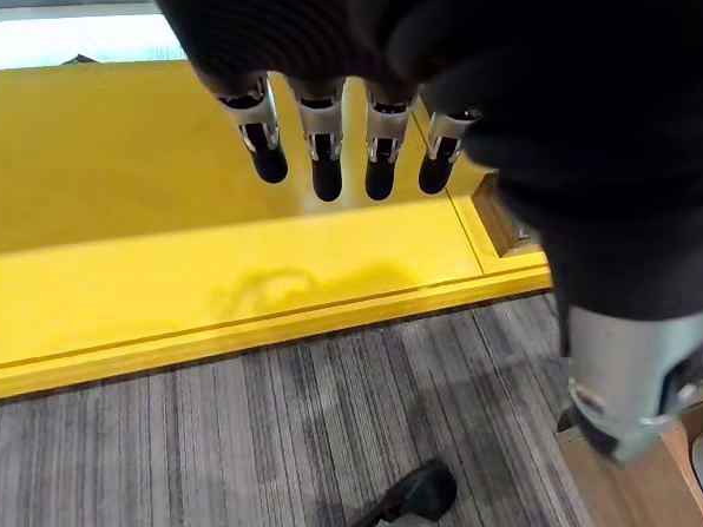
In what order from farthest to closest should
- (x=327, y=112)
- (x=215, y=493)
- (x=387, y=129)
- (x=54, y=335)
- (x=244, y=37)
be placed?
(x=215, y=493)
(x=54, y=335)
(x=387, y=129)
(x=327, y=112)
(x=244, y=37)

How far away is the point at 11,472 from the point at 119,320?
0.32 m

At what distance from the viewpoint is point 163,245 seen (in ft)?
1.42

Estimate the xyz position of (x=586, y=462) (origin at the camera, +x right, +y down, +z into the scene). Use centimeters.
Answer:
(34.4, 29.2, 52.8)

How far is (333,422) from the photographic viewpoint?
53.9 centimetres

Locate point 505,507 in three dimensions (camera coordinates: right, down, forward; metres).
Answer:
(0.213, 0.339, 0.496)

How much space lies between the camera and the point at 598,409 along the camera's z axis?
0.07 m

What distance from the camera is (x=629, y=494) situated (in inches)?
18.68

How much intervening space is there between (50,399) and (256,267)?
1.290ft

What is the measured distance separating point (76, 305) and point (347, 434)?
381mm

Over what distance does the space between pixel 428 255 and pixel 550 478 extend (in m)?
0.38

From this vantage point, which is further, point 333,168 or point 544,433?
point 544,433

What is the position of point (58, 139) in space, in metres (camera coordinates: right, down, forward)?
(-0.363, -0.153, 0.463)

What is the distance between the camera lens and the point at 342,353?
1.944 ft

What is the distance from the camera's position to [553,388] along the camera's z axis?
23.25 inches

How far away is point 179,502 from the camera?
47.3 cm

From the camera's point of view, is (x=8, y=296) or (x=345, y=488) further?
(x=345, y=488)

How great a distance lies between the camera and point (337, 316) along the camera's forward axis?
43.4 cm

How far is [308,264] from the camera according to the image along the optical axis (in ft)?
1.45

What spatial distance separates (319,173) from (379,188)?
3.6cm

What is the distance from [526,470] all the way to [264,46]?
0.63 meters

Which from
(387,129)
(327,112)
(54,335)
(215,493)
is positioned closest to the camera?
(327,112)

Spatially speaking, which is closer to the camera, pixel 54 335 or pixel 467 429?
pixel 54 335
